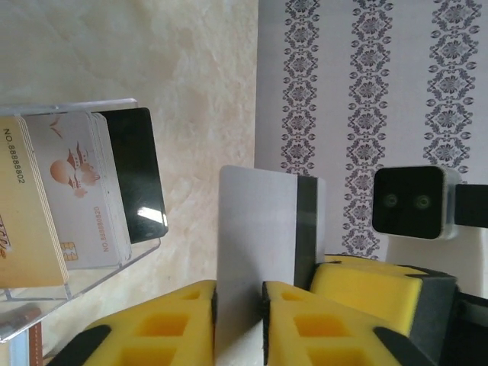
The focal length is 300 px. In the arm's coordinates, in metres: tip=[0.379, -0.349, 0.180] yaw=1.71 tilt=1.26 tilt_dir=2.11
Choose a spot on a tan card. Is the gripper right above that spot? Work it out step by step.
Tan card: at (27, 214)
Going straight down, the gripper lands at: (241, 295)
Offset right in the image ≈ 0.012 m (as if seen from straight overhead; perspective puts the point's pixel left of the landing spot)
Offset up in the image ≈ 0.016 m
Image right, in the arm's axes = (cos(yaw), sin(yaw)) = (cos(1.71), sin(1.71)) = (-0.139, 0.990)
Image up, in the arm's axes = (-sin(yaw), cos(yaw)) = (-0.990, -0.139)
Move = offset right · image right + offset up · image up = 0.012 · (-0.139, 0.990) + 0.016 · (-0.990, -0.139) = (-0.018, 0.010) m
Goal = tip + move = (0.379, -0.349) + (-0.018, 0.010) = (0.361, -0.339) m
Distance to move = √((-0.018)² + 0.010²) = 0.021 m
Lined up (within 0.02 m)? 0.021 ≥ 0.02, so no
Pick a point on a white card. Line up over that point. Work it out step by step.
White card: at (77, 191)
Going straight down, the gripper lands at: (241, 295)
Offset right in the image ≈ 0.033 m (as if seen from straight overhead; perspective puts the point's pixel left of the landing spot)
Offset up in the image ≈ 0.027 m
Image right, in the arm's axes = (cos(yaw), sin(yaw)) = (cos(1.71), sin(1.71)) = (-0.139, 0.990)
Image up, in the arm's axes = (-sin(yaw), cos(yaw)) = (-0.990, -0.139)
Move = offset right · image right + offset up · image up = 0.033 · (-0.139, 0.990) + 0.027 · (-0.990, -0.139) = (-0.031, 0.029) m
Goal = tip + move = (0.379, -0.349) + (-0.031, 0.029) = (0.348, -0.320) m
Distance to move = √((-0.031)² + 0.029²) = 0.042 m
Lined up before the move (within 0.02 m)? 0.042 ≥ 0.02, so no
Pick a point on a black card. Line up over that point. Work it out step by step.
Black card: at (138, 175)
Going straight down, the gripper lands at: (241, 295)
Offset right in the image ≈ 0.069 m (as if seen from straight overhead; perspective puts the point's pixel left of the landing spot)
Offset up in the image ≈ 0.034 m
Image right, in the arm's axes = (cos(yaw), sin(yaw)) = (cos(1.71), sin(1.71)) = (-0.139, 0.990)
Image up, in the arm's axes = (-sin(yaw), cos(yaw)) = (-0.990, -0.139)
Move = offset right · image right + offset up · image up = 0.069 · (-0.139, 0.990) + 0.034 · (-0.990, -0.139) = (-0.043, 0.064) m
Goal = tip + move = (0.379, -0.349) + (-0.043, 0.064) = (0.336, -0.285) m
Distance to move = √((-0.043)² + 0.064²) = 0.077 m
Lined up before the move (within 0.02 m)? 0.077 ≥ 0.02, so no
